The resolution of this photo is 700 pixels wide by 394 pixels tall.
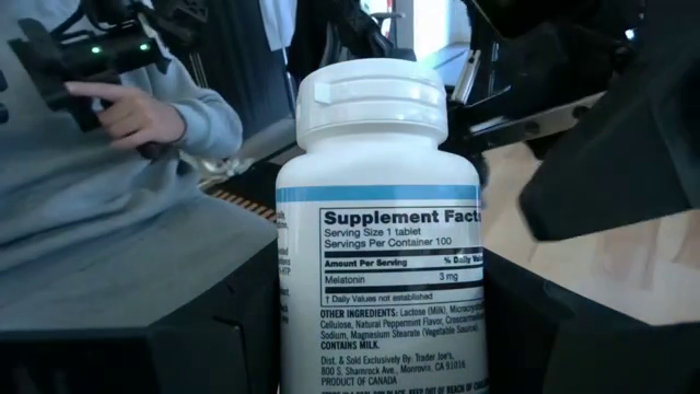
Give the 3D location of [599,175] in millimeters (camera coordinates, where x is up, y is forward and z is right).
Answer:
(5, 77, 54)

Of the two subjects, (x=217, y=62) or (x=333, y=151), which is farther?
(x=217, y=62)

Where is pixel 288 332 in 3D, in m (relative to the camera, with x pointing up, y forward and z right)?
(-0.028, 0.076, -0.014)

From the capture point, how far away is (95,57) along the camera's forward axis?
0.34 metres

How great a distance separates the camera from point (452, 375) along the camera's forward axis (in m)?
0.07

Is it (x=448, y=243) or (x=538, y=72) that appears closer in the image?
(x=448, y=243)

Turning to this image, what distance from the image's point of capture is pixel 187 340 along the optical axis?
0.04 meters

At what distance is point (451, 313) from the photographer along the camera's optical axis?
7.3 centimetres

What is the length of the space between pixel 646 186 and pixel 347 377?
7.6cm

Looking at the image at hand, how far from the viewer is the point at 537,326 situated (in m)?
0.07

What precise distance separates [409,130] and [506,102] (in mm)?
107

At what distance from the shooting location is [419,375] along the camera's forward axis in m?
0.07

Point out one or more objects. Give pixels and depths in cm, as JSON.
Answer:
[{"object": "printed label", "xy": [382, 263], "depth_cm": 7.2}]

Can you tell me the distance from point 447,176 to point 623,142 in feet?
0.13

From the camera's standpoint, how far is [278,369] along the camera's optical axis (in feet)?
0.27

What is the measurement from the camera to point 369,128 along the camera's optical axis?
0.256 feet

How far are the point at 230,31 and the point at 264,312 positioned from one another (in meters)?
2.18

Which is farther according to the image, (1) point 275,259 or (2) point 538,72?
(2) point 538,72
